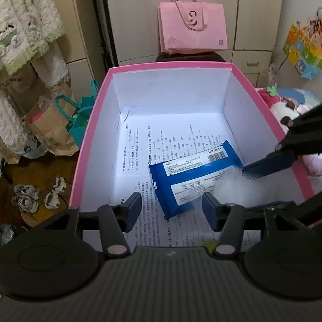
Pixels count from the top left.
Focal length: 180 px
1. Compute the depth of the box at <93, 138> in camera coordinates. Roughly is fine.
about 18 cm
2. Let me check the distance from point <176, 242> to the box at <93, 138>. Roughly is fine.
about 15 cm
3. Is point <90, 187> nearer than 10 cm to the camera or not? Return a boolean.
false
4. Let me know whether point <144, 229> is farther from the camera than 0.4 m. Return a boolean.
false
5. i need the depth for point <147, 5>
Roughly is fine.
about 64 cm
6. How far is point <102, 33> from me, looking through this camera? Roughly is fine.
about 87 cm
